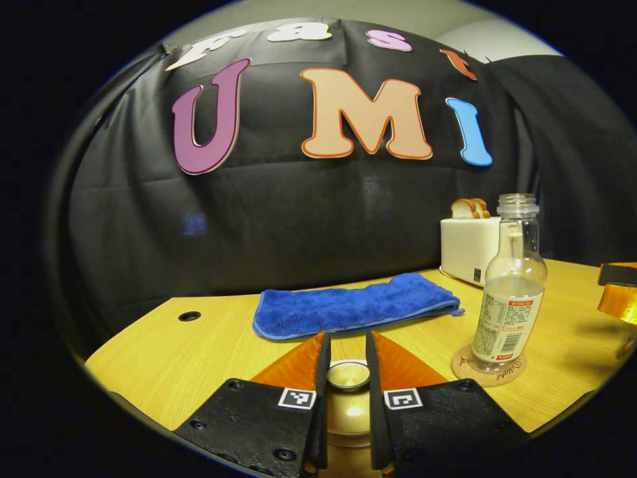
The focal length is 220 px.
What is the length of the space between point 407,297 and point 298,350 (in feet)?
0.78

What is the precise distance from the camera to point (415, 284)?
358 mm

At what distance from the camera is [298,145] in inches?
16.42

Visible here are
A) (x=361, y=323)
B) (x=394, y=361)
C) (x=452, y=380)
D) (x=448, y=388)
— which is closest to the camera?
(x=448, y=388)

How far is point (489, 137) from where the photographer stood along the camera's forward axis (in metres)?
0.45

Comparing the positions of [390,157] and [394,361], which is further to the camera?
[390,157]

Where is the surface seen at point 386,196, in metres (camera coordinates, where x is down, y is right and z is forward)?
(-0.111, 0.153, 0.468)

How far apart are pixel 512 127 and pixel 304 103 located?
0.78m

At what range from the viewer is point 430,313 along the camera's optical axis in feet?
0.91

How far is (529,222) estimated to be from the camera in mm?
104

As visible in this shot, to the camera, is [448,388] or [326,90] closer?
[448,388]

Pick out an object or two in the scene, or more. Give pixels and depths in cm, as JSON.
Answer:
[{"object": "teacup lid", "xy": [348, 376], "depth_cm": 9.9}]

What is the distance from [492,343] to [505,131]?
82.8cm

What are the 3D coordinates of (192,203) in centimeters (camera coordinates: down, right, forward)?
(-9.6, -31.0, 44.9)

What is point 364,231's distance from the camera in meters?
0.48

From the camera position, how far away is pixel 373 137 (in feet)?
1.39

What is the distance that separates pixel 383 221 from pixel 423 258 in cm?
16.2

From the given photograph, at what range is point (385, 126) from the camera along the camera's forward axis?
0.42m
